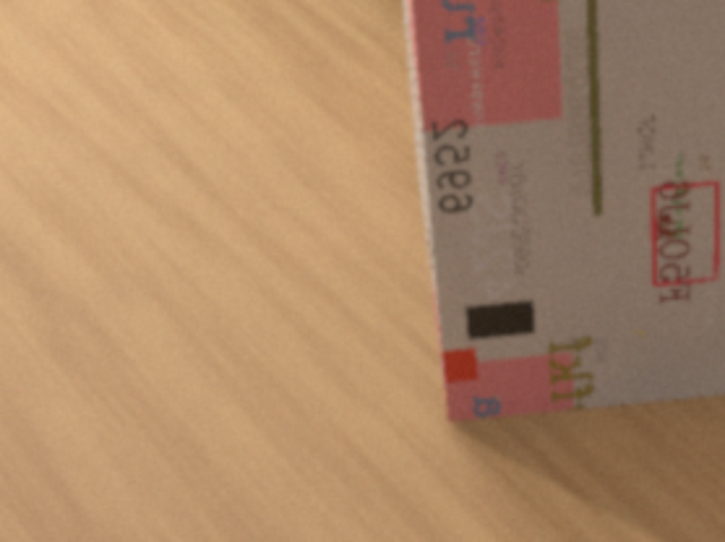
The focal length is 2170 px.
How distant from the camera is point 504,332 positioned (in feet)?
1.411

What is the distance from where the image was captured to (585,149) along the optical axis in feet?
1.329

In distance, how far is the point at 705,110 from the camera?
0.401 meters

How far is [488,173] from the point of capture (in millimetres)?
407

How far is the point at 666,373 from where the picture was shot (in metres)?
0.438

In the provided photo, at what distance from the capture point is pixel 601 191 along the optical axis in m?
0.411
